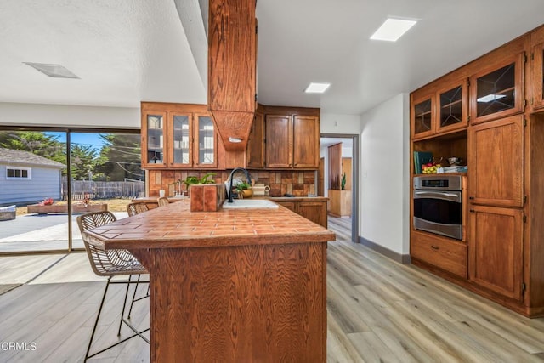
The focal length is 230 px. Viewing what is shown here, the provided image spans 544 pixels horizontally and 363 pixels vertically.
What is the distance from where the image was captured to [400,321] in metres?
1.89

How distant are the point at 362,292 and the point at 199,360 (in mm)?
1950

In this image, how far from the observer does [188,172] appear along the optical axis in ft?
13.4

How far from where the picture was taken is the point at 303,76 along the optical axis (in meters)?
2.85

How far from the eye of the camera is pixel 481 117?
2369 mm

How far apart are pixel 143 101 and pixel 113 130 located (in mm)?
851

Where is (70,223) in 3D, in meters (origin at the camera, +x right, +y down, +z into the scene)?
(-3.38, 0.70, 3.89)

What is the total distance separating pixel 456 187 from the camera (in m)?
2.60

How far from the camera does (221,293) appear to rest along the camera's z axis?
38.4 inches

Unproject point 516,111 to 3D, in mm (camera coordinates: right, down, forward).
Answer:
(2151, -613, 2049)

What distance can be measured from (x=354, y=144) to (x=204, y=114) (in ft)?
9.22

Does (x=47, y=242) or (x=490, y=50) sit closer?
(x=490, y=50)

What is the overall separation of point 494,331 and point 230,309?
6.93 feet

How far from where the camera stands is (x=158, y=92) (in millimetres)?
3348

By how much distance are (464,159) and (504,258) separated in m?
1.35

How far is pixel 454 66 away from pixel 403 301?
2.57m

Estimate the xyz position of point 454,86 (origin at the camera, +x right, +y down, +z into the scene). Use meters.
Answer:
(2.11, -1.10, 2.69)

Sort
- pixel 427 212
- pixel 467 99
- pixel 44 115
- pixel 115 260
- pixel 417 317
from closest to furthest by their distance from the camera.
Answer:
pixel 115 260, pixel 417 317, pixel 467 99, pixel 427 212, pixel 44 115

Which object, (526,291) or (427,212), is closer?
(526,291)

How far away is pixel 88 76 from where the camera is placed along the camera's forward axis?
2.80 m

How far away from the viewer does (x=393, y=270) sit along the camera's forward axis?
118 inches

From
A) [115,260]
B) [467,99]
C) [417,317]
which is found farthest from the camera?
[467,99]

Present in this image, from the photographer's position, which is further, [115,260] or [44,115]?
[44,115]
